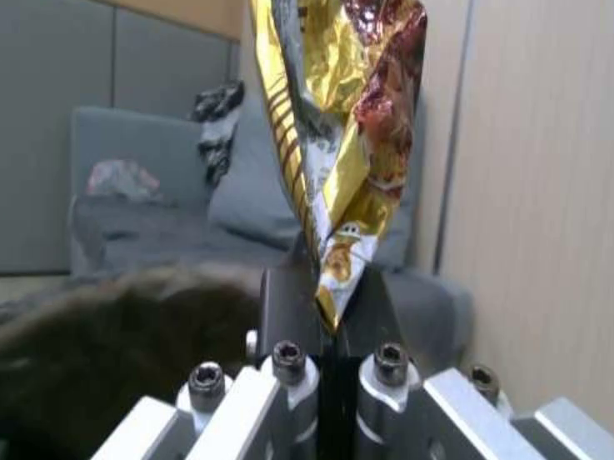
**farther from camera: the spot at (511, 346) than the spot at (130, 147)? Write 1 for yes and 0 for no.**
0

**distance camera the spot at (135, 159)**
Approximately 1.60 meters.

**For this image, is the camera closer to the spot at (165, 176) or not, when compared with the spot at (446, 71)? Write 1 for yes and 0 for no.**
0

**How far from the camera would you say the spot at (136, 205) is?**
The depth is 1.35 meters.

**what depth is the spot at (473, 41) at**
It's about 1.02 meters away.

